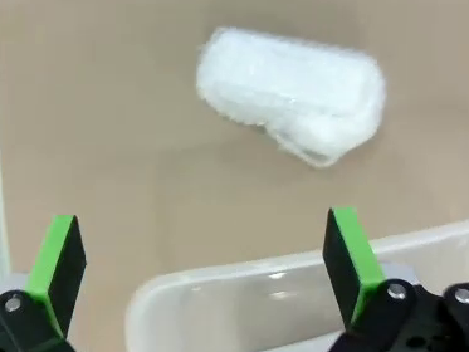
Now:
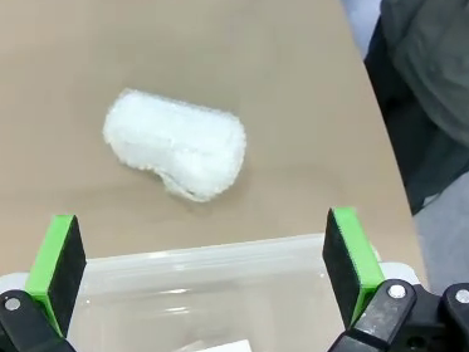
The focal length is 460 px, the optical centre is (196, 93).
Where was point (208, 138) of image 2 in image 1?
[336, 92]
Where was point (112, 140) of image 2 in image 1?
[207, 95]
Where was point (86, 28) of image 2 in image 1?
out of view
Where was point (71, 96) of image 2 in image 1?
[143, 28]
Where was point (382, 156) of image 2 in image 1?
out of view
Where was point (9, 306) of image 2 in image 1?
on the gripper
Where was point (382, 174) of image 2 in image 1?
out of view
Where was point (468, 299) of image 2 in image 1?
on the gripper
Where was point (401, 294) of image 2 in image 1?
on the gripper
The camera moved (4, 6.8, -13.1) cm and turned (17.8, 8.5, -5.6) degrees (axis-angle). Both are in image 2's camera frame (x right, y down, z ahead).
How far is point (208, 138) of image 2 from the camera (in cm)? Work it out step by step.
Same point in image 1: (336, 92)
Lens distortion: too large to triangulate
Depth by eye ≈ 47.0 cm
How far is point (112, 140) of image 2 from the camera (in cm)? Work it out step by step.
Same point in image 1: (207, 95)
Lens distortion: small
With the camera's turn undone = (207, 95) rotated by (-17.8, -8.5, 5.6) degrees = (129, 241)
Disparity in y = 241 − 140 = 101 px
Pixels from centre = 241 − 93 = 148 px
Depth = (focal length × move down − pixels from centre × move ahead) / disparity = (460 × 6.8 − 148 × (-13.1)) / 101 = (3128 − (-1938.8)) / 101 = 5066.8 / 101 = 50.2 cm
